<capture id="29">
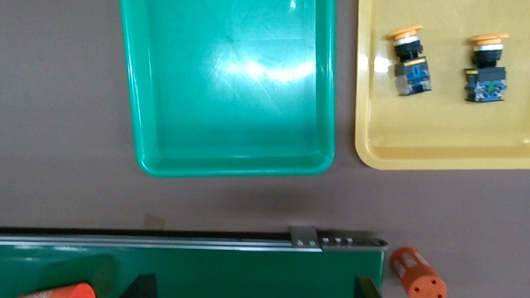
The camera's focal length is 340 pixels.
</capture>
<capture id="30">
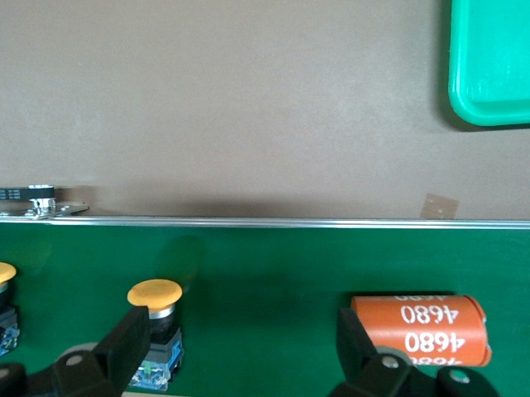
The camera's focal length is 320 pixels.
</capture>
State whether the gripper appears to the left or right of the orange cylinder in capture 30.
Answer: left
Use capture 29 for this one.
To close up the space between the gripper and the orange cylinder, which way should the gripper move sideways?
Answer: right
